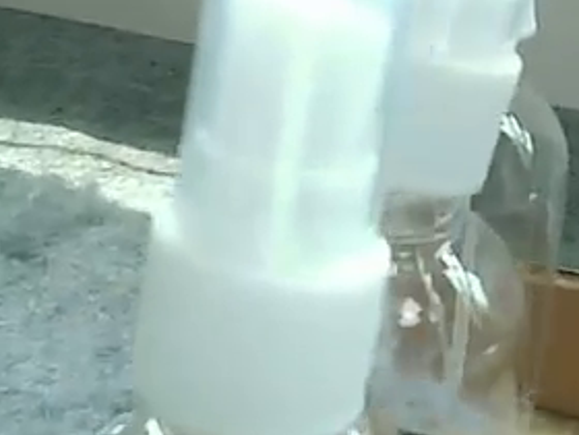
Query: Which object has the greater depth, the spot at pixel x=542, y=384 or the spot at pixel x=559, y=73?
Result: The spot at pixel x=559, y=73.
Query: Guess how far the spot at pixel x=102, y=98 is from the lens. A rough figure will do.
Result: Around 405 mm.
Query: How far is the spot at pixel x=168, y=42 beyond the spot at pixel x=56, y=328 as seen from the camera? A rough figure will do.
Result: Around 185 mm.
Query: Would the spot at pixel x=19, y=65 be more than 350 mm from the camera in this shot?
Result: Yes.
Query: Estimate how far the spot at pixel x=168, y=42 lies from the spot at pixel x=19, y=65 in the physical scene. A rough figure will do.
Result: Around 70 mm.
Query: Estimate, in the real 3D scene, the distance from the spot at pixel x=56, y=328 to the spot at pixel x=102, y=98. A rough figure will do.
Result: Around 158 mm.
Query: Find the depth of the spot at pixel x=104, y=73. A rough figure will do.
Result: Around 429 mm.
